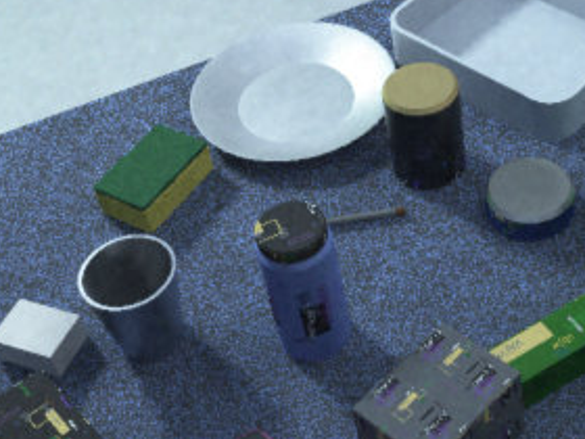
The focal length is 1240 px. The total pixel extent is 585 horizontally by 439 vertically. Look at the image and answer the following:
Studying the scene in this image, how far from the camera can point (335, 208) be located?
1.22 m

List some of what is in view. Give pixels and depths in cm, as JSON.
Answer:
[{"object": "can", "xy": [425, 126], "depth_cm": 115.0}, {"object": "bin", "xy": [523, 38], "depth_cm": 134.6}, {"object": "jar", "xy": [303, 281], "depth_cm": 101.8}]

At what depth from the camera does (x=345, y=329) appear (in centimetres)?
109.3

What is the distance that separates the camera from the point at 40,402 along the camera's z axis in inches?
40.68

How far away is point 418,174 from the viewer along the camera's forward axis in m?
1.20

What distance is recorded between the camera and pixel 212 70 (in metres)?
1.36

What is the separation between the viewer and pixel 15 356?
1.15 metres

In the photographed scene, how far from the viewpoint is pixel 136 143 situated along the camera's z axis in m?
1.33
